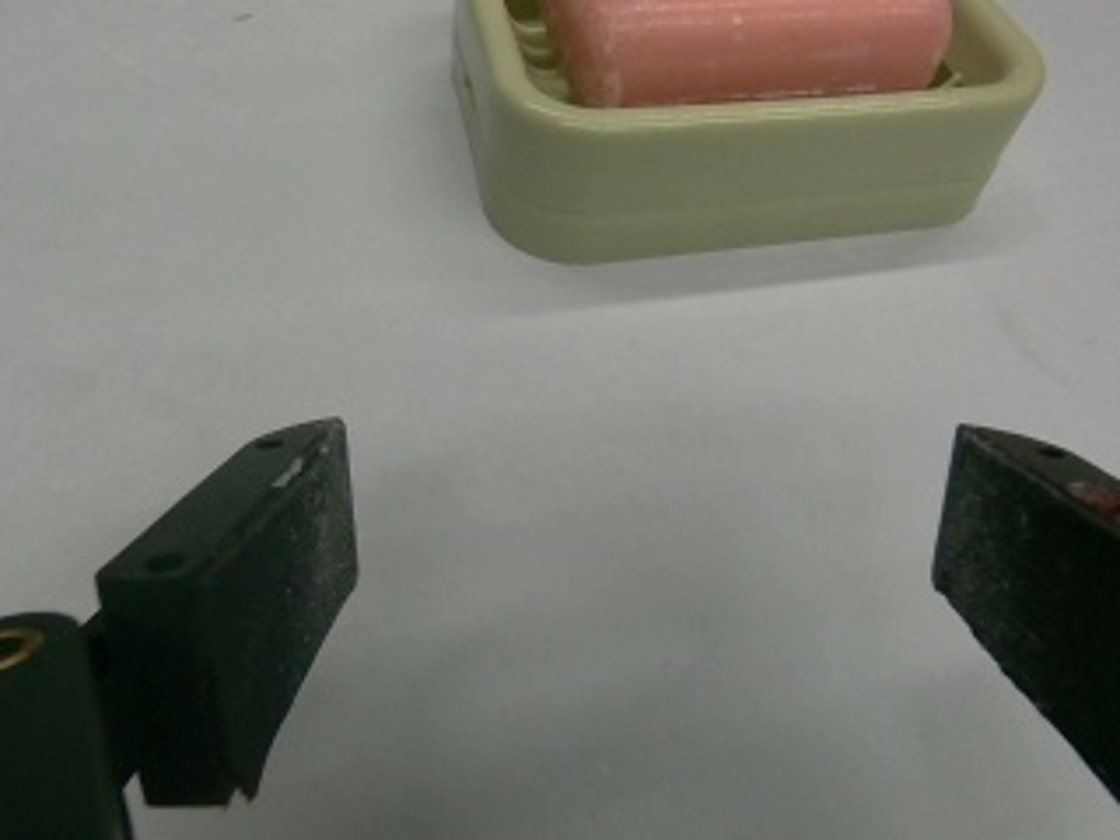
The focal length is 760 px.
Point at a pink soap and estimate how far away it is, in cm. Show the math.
Location: (649, 50)
Endpoints: (561, 54), (943, 54)
Size in pixels = 943 - 561 = 382 px
Real size ≈ 7.7 cm
Depth = focal length * real size / size in pixels = 760 * 7.7 / 382 = 15.3 cm
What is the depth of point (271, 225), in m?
0.162
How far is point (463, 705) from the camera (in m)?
0.115
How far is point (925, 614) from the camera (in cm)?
12.9
